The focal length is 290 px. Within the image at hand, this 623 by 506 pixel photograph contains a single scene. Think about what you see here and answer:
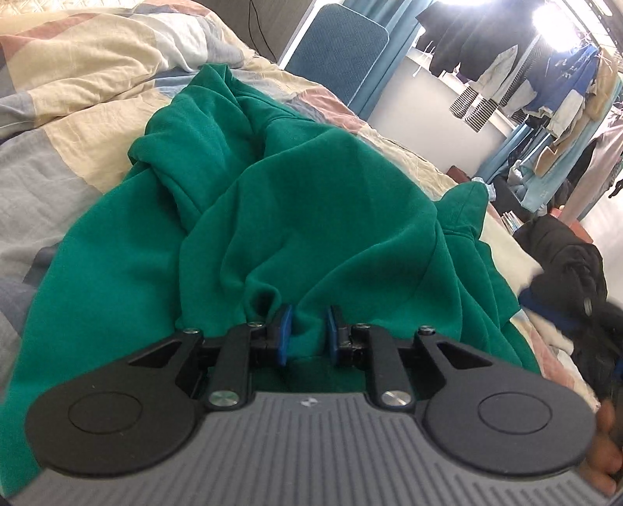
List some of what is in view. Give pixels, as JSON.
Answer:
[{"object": "patchwork quilt", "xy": [78, 90]}, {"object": "dark jacket", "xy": [565, 257]}]

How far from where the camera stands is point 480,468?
35mm

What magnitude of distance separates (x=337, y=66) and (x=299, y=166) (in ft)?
4.374

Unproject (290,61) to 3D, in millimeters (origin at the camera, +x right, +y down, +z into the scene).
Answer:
(-101, -901, 1229)

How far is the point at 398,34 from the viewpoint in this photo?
1.650 metres

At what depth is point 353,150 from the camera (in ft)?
0.576

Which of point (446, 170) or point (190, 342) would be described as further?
point (446, 170)

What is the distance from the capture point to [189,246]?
0.162 metres

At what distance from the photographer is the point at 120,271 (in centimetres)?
15.0

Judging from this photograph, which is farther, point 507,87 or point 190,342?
point 507,87

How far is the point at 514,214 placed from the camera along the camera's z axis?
5.512 ft

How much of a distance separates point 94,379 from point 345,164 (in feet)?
0.538

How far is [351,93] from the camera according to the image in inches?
50.45

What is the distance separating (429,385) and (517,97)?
1.983 meters

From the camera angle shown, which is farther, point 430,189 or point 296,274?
point 430,189

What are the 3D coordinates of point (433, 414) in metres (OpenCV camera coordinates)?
(0.027, 0.037, 0.052)

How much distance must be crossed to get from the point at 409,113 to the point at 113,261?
2.400 m

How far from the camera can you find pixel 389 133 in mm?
2230
